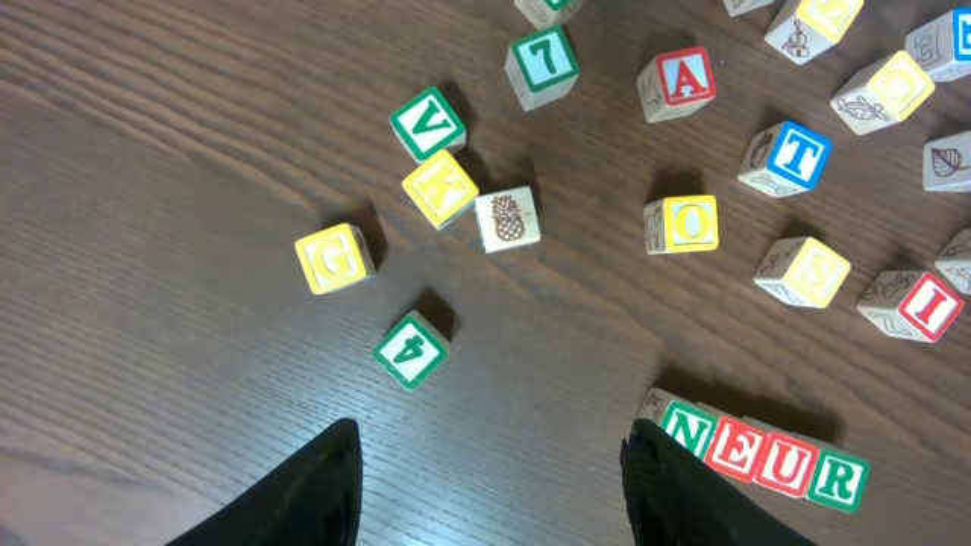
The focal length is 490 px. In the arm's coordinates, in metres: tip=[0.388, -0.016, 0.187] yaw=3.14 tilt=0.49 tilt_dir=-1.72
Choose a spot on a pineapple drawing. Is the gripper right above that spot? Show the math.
Pineapple drawing: at (507, 214)
Going straight down, the gripper lands at: (461, 338)
Error right in the image ≈ 0.023 m
Error up in the image ≈ 0.069 m
Image right, in the arm's axes = (cos(yaw), sin(yaw)) = (cos(3.14), sin(3.14)) = (-1.000, 0.002)
Image up, in the arm's axes = (-sin(yaw), cos(yaw)) = (-0.002, -1.000)
Move = error right * image right + error up * image up = 0.023 * (-1.000, 0.002) + 0.069 * (-0.002, -1.000) = (-0.023, -0.069) m
New position = tip + move = (0.388, -0.016) + (-0.023, -0.069) = (0.365, -0.085) m
Distance to move = sqrt((-0.023)^2 + (-0.069)^2) = 0.073 m
Lined up (within 0.02 m)? 0.073 >= 0.02, so no
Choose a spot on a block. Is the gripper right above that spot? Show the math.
Block: at (877, 99)
Going straight down, the gripper lands at: (461, 338)
Error right in the image ≈ 0.231 m
Error up in the image ≈ 0.136 m
Image right, in the arm's axes = (cos(yaw), sin(yaw)) = (cos(3.14), sin(3.14)) = (-1.000, 0.002)
Image up, in the arm's axes = (-sin(yaw), cos(yaw)) = (-0.002, -1.000)
Move = error right * image right + error up * image up = 0.231 * (-1.000, 0.002) + 0.136 * (-0.002, -1.000) = (-0.231, -0.136) m
New position = tip + move = (0.388, -0.016) + (-0.231, -0.136) = (0.157, -0.152) m
Distance to move = sqrt((-0.231)^2 + (-0.136)^2) = 0.268 m
Lined up (within 0.02 m)? 0.268 >= 0.02, so no
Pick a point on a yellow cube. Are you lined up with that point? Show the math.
Yellow cube: at (443, 191)
Going straight down, the gripper lands at: (461, 338)
Error right in the image ≈ -0.010 m
Error up in the image ≈ 0.080 m
Image right, in the arm's axes = (cos(yaw), sin(yaw)) = (cos(3.14), sin(3.14)) = (-1.000, 0.002)
Image up, in the arm's axes = (-sin(yaw), cos(yaw)) = (-0.002, -1.000)
Move = error right * image right + error up * image up = -0.010 * (-1.000, 0.002) + 0.080 * (-0.002, -1.000) = (0.010, -0.080) m
New position = tip + move = (0.388, -0.016) + (0.010, -0.080) = (0.398, -0.096) m
Distance to move = sqrt(0.010^2 + (-0.080)^2) = 0.081 m
Lined up (within 0.02 m)? 0.081 >= 0.02, so no
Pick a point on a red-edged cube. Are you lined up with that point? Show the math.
Red-edged cube: at (675, 82)
Going straight down, the gripper lands at: (461, 338)
Error right in the image ≈ 0.114 m
Error up in the image ≈ 0.142 m
Image right, in the arm's axes = (cos(yaw), sin(yaw)) = (cos(3.14), sin(3.14)) = (-1.000, 0.002)
Image up, in the arm's axes = (-sin(yaw), cos(yaw)) = (-0.002, -1.000)
Move = error right * image right + error up * image up = 0.114 * (-1.000, 0.002) + 0.142 * (-0.002, -1.000) = (-0.114, -0.142) m
New position = tip + move = (0.388, -0.016) + (-0.114, -0.142) = (0.274, -0.158) m
Distance to move = sqrt((-0.114)^2 + (-0.142)^2) = 0.182 m
Lined up (within 0.02 m)? 0.182 >= 0.02, so no
